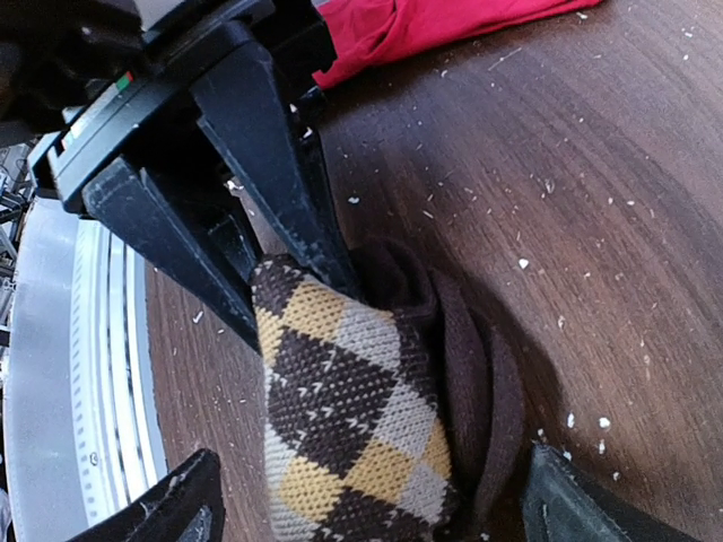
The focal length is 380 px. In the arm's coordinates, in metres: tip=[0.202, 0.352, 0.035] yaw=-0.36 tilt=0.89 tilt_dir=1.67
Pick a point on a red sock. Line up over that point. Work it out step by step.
Red sock: pixel (452, 24)
Where the gripper would land: (372, 474)
Gap right in the picture ≈ 0.039 m
Gap up in the picture ≈ 0.172 m
Picture right, in the arm's axes = (cos(yaw), sin(yaw)) = (cos(-0.36), sin(-0.36)) = (0.936, -0.352)
Picture up, in the arm's axes = (-sin(yaw), cos(yaw)) = (0.352, 0.936)
Move = gap right × picture right + gap up × picture up = 0.039 × (0.936, -0.352) + 0.172 × (0.352, 0.936) = (0.097, 0.147) m
Target = tip + move = (0.202, 0.352) + (0.097, 0.147) = (0.299, 0.499) m
Length of the move = √(0.097² + 0.147²) = 0.176 m
Lined up to begin with (within 0.02 m)? 0.176 ≥ 0.02, so no
